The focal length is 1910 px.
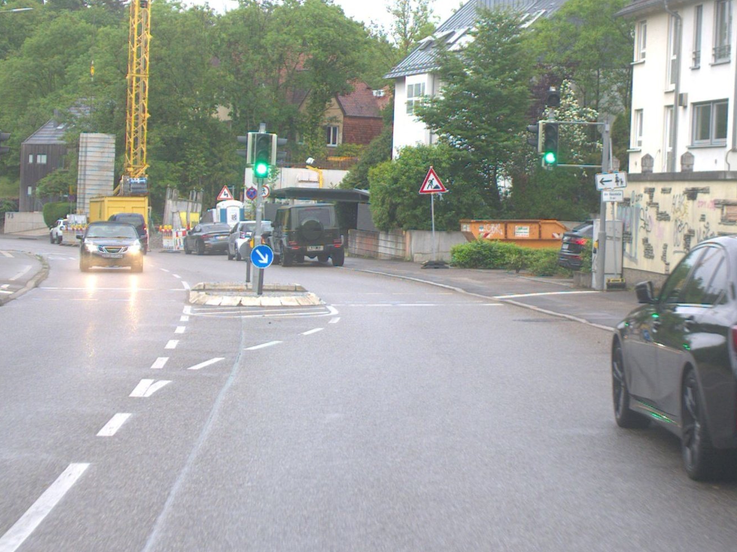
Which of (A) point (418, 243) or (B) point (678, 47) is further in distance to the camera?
(A) point (418, 243)

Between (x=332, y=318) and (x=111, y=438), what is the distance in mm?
15415

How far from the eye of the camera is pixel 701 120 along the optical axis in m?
56.4

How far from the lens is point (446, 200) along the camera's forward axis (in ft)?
209

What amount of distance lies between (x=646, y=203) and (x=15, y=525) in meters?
30.2

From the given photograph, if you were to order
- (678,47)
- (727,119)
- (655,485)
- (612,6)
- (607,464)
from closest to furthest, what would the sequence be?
(655,485) → (607,464) → (727,119) → (678,47) → (612,6)

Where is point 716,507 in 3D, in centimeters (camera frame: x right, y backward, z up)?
(186, -1031, -123)

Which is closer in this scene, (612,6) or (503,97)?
(503,97)

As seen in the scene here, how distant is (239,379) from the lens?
17.9 meters

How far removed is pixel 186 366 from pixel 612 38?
53.6 m

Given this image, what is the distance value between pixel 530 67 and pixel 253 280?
90.2ft

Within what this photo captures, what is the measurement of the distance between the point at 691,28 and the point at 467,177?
986 centimetres

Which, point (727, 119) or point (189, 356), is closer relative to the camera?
point (189, 356)

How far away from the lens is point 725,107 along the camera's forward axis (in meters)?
54.3

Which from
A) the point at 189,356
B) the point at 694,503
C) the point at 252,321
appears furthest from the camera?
the point at 252,321

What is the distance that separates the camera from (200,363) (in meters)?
19.9

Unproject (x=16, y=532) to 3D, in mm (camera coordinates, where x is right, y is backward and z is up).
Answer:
(-1703, -9259, -1236)

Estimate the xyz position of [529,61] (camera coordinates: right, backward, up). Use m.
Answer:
(5.46, -64.95, 7.23)

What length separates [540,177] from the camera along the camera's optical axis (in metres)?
65.2

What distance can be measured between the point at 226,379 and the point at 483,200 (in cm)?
4650

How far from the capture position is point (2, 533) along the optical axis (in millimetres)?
9246

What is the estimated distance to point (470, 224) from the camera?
2538 inches

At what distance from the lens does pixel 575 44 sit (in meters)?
72.8
